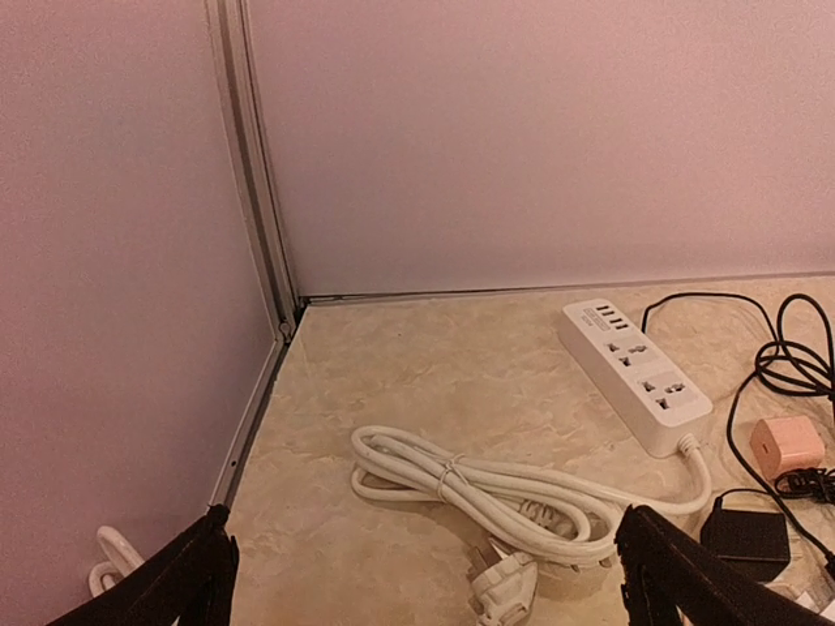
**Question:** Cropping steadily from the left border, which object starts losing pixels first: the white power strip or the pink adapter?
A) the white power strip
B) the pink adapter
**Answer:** A)

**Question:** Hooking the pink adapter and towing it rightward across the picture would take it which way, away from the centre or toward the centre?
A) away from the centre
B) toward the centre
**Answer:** A)

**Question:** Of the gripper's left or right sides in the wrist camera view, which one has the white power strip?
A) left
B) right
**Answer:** B)

